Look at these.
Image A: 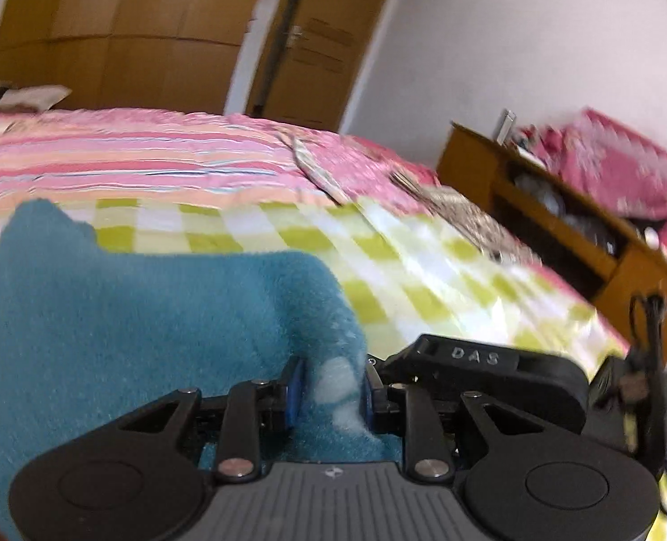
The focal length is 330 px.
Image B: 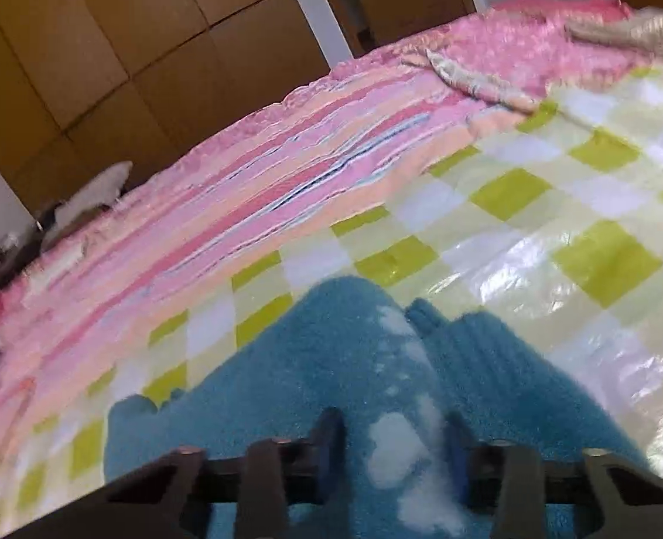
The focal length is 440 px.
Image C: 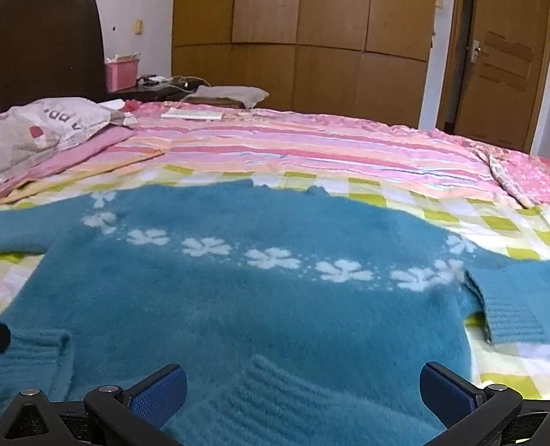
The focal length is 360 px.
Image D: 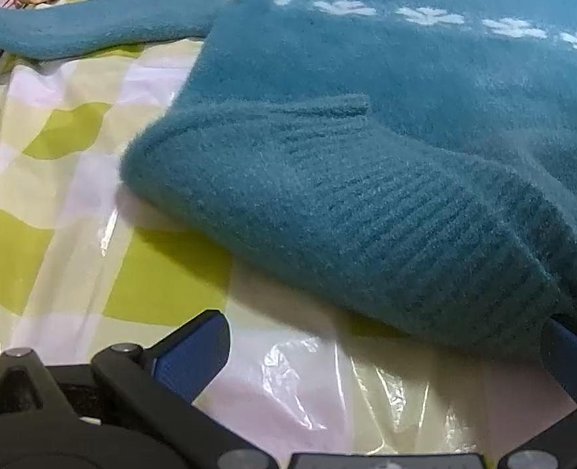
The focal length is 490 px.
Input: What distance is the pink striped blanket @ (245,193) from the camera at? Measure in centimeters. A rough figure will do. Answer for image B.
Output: 60cm
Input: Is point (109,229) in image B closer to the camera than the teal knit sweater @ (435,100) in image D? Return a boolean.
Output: false
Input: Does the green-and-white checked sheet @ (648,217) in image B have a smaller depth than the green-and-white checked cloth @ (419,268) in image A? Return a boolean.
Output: true
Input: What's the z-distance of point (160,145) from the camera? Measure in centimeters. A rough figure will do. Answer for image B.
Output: 193cm
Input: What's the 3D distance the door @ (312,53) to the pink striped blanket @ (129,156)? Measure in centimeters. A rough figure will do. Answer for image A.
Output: 229cm
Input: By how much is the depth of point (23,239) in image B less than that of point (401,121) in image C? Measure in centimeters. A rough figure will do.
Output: 93cm
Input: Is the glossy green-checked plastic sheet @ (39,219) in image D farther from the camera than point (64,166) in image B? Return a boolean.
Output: false
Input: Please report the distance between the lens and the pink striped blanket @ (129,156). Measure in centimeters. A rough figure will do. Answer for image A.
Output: 48cm
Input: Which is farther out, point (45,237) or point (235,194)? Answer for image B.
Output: point (45,237)
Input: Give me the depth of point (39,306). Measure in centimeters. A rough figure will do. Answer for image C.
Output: 28cm
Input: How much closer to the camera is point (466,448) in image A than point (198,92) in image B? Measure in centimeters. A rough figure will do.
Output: 179cm
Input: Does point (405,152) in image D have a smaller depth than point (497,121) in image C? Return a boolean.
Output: true
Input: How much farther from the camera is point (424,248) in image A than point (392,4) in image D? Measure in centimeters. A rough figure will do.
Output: 8cm
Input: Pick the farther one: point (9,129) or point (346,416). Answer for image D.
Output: point (9,129)
